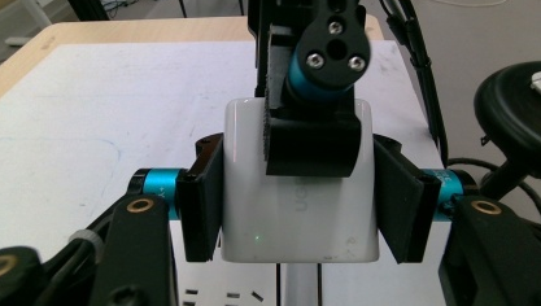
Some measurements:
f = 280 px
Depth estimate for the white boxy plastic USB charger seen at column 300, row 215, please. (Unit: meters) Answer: That's 0.085 meters.
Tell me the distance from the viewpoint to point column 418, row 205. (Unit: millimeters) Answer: Approximately 68 millimeters.
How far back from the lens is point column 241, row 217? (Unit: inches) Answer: Estimated at 3.4 inches.
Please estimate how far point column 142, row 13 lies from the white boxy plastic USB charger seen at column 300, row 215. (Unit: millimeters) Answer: Roughly 2515 millimeters.
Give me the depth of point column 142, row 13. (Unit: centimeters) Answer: I'd say 212.8 centimeters.
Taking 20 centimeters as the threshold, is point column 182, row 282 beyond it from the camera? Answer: no
